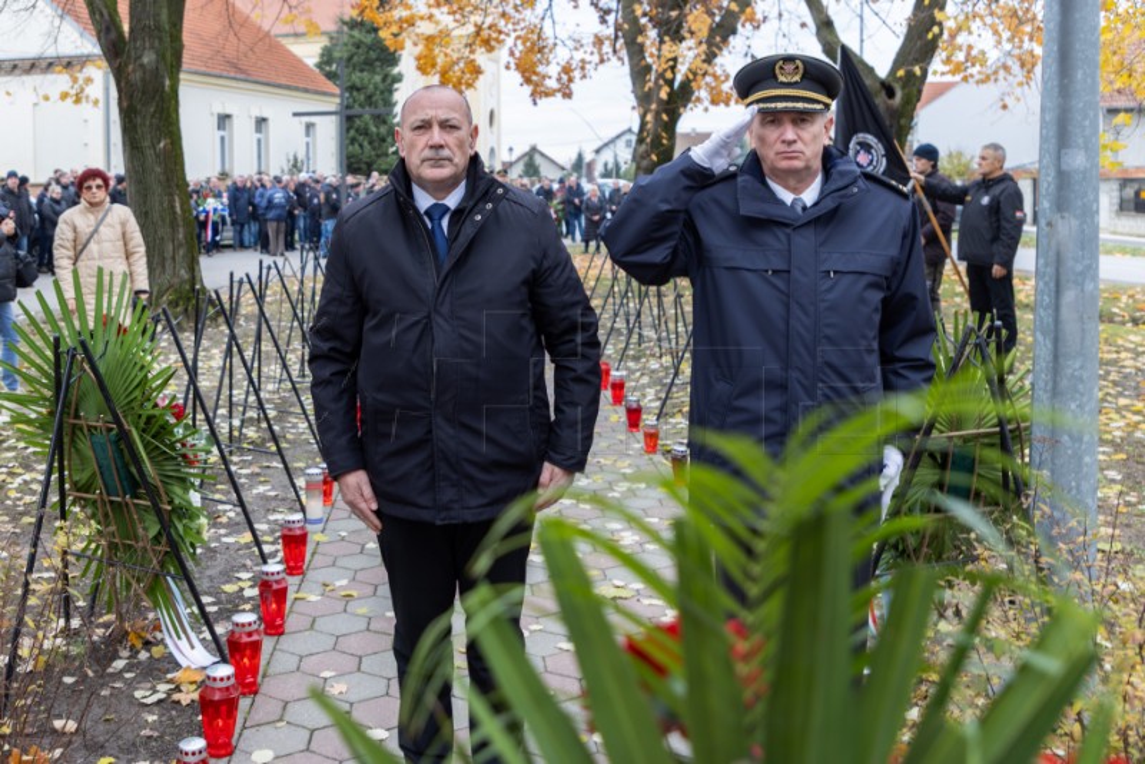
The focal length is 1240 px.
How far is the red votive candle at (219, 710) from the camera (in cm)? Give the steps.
Opposite edges: (219, 663), (219, 758)
Real span ≈ 29.5 cm
Apparent span = 758 - 663 = 95 px
Depth = focal length * real span / apparent span = 1240 * 29.5 / 95 = 385.1 cm
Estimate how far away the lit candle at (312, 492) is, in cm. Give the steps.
Opposite edges: (313, 466), (314, 525)
Real span ≈ 31.3 cm
Apparent span = sqrt((314 - 313)^2 + (525 - 466)^2) = 59 px
Depth = focal length * real span / apparent span = 1240 * 31.3 / 59 = 657.8 cm
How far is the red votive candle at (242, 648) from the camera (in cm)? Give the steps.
Opposite edges: (247, 612), (241, 695)
Real span ≈ 29.0 cm
Apparent span = sqrt((247 - 241)^2 + (695 - 612)^2) = 83 px
Depth = focal length * real span / apparent span = 1240 * 29.0 / 83 = 433.3 cm
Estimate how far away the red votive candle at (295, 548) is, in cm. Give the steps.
Opposite edges: (293, 513), (293, 576)
Real span ≈ 28.6 cm
Apparent span = 576 - 513 = 63 px
Depth = focal length * real span / apparent span = 1240 * 28.6 / 63 = 562.9 cm
